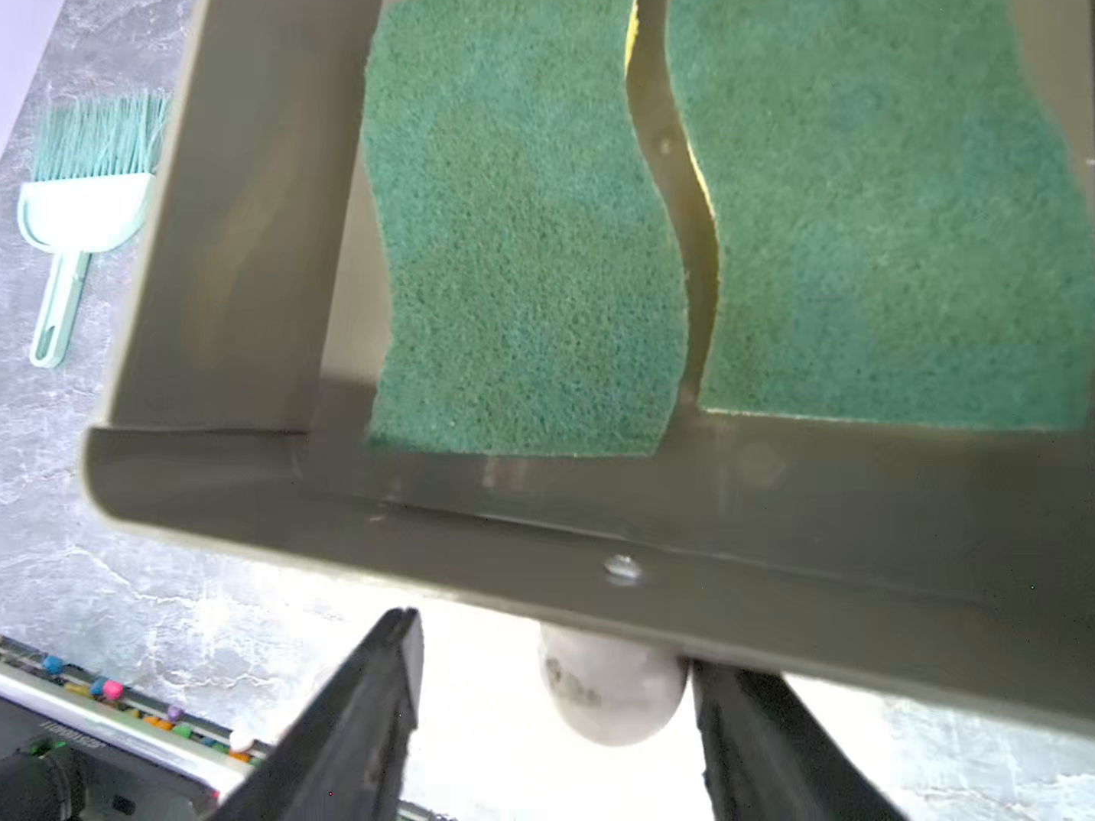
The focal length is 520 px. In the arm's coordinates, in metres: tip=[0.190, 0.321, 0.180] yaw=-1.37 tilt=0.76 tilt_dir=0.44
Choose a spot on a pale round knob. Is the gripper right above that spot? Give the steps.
Pale round knob: at (607, 697)
Where the gripper would land: (552, 645)
Gap right in the image ≈ 0.011 m
Gap up in the image ≈ -0.005 m
Image right, in the arm's axes = (cos(yaw), sin(yaw)) = (cos(-1.37), sin(-1.37)) = (0.199, -0.980)
Image up, in the arm's axes = (-sin(yaw), cos(yaw)) = (0.980, 0.199)
Move = gap right * image right + gap up * image up = 0.011 * (0.199, -0.980) + (-0.005) * (0.980, 0.199) = (-0.003, -0.012) m
Goal = tip + move = (0.190, 0.321) + (-0.003, -0.012) = (0.187, 0.309) m
Length of the move = sqrt((-0.003)^2 + (-0.012)^2) = 0.012 m
Lined up (within 0.02 m)? 0.012 < 0.02, so yes
